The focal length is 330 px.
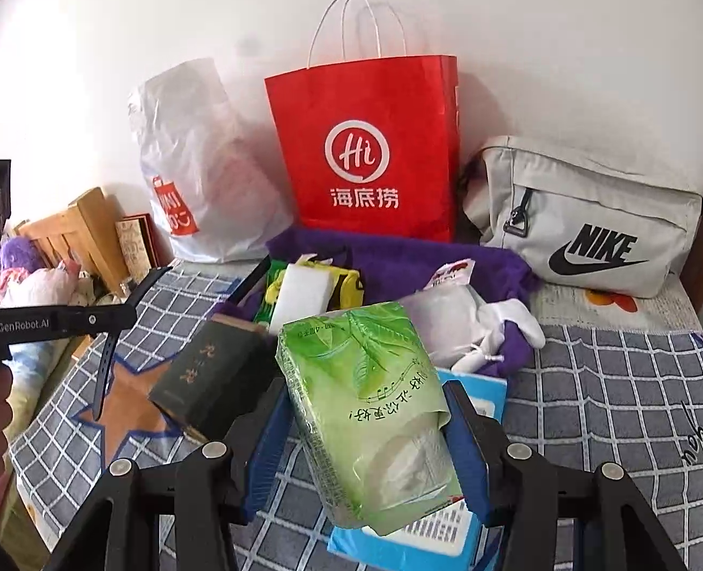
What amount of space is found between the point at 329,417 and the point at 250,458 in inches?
1.23

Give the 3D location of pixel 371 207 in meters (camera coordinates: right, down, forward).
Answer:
(0.026, -0.106, 0.441)

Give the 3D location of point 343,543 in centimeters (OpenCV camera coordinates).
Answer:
(-0.7, 15.8, 15.9)

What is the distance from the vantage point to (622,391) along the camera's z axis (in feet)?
0.806

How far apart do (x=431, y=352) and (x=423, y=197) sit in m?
0.203

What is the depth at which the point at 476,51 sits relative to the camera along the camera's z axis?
1.175 feet

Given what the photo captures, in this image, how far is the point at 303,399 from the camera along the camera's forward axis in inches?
4.06

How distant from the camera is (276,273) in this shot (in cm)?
43.2

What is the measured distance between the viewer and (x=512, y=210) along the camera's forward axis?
1.215 ft

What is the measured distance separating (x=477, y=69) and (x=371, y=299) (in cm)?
36.3

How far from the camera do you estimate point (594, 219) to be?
312 mm

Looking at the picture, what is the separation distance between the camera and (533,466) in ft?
0.206

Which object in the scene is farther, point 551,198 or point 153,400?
point 551,198

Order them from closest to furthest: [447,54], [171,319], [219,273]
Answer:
1. [447,54]
2. [171,319]
3. [219,273]

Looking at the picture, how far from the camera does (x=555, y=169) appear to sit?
32.0 centimetres

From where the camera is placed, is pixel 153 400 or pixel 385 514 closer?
pixel 385 514

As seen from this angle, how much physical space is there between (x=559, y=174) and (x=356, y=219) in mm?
279

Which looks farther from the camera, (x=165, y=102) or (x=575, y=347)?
(x=165, y=102)

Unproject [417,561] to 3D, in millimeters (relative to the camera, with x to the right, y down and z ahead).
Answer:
(37, 162, 142)

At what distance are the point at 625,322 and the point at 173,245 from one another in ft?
2.386

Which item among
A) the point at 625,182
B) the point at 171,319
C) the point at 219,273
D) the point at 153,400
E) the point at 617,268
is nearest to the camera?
the point at 153,400

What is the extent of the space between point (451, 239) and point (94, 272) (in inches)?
47.94

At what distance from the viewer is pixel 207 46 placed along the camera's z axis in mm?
453
